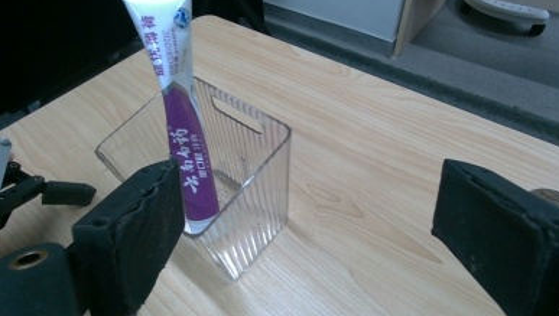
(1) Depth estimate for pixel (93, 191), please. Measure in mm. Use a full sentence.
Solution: Pixel (93, 191) is at a depth of 305 millimeters.
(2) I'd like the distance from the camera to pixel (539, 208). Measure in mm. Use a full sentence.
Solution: By my estimate, pixel (539, 208) is 66 millimeters from the camera.
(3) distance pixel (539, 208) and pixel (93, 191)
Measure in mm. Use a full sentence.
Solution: A straight line from pixel (539, 208) to pixel (93, 191) would be 336 millimeters long.
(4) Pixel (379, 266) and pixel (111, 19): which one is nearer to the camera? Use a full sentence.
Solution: Comparing pixel (379, 266) with pixel (111, 19), the nearer to the camera is pixel (379, 266).
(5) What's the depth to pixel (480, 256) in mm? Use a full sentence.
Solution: The distance from the camera to pixel (480, 256) is 78 millimeters.
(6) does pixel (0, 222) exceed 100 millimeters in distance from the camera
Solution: yes
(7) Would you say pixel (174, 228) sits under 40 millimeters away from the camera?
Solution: no
